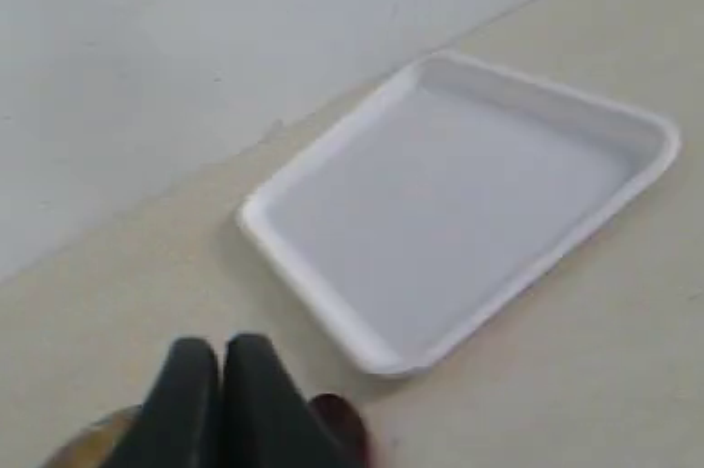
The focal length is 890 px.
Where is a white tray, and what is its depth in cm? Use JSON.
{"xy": [469, 173], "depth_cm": 53.1}
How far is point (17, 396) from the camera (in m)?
0.666
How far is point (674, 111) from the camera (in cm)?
46.5
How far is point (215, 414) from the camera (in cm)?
9.4
